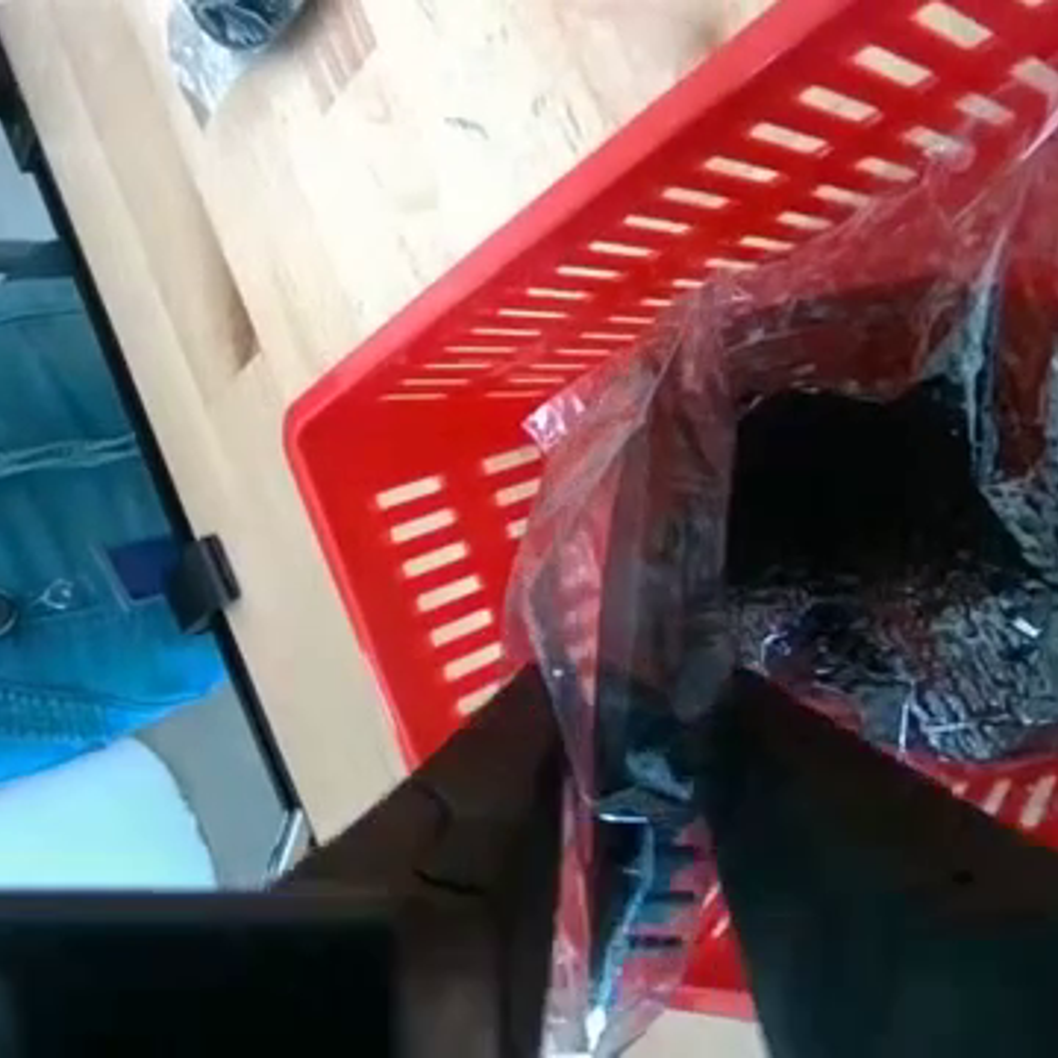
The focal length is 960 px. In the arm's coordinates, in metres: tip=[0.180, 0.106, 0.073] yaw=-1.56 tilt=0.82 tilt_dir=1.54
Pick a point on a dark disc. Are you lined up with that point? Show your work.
Dark disc: at (912, 545)
Spot straight below the gripper: (837, 600)
Offset right in the picture: about 0.009 m
Offset up in the picture: about 0.011 m
Picture right, in the arm's axes = (cos(yaw), sin(yaw)) = (cos(-1.56), sin(-1.56)) = (0.011, -1.000)
Picture up, in the arm's axes = (-sin(yaw), cos(yaw)) = (1.000, 0.011)
Move = offset right * picture right + offset up * picture up = 0.009 * (0.011, -1.000) + 0.011 * (1.000, 0.011) = (0.011, -0.009) m
Target = tip + move = (0.180, 0.106) + (0.011, -0.009) = (0.191, 0.097) m
Length of the move = sqrt(0.011^2 + (-0.009)^2) = 0.014 m
Lined up (within 0.02 m)? 0.014 < 0.02, so yes
